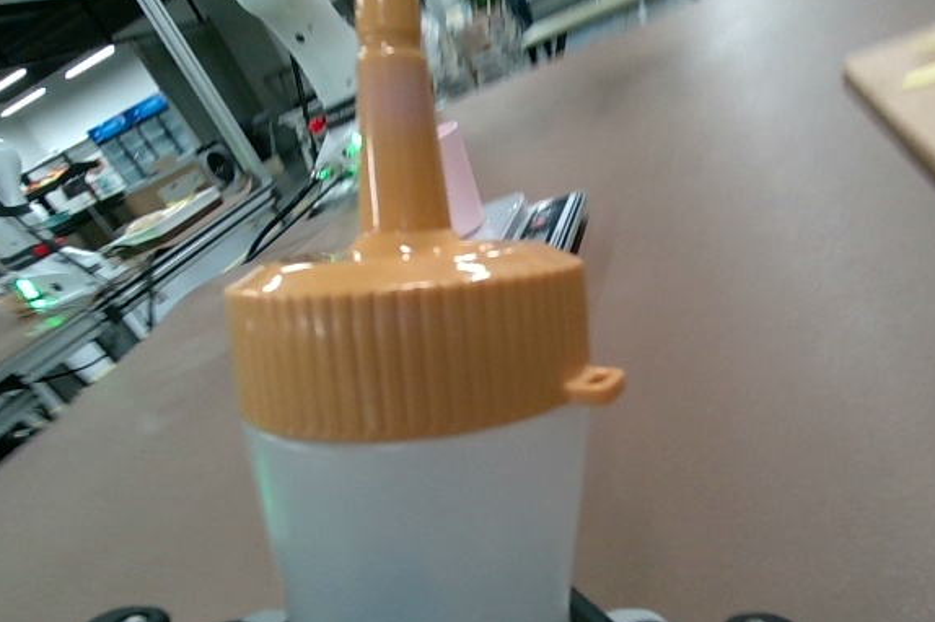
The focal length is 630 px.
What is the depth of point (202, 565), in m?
0.352
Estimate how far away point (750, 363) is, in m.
0.307
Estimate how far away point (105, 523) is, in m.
0.447
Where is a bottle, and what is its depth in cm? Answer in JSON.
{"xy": [419, 383], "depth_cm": 9.0}
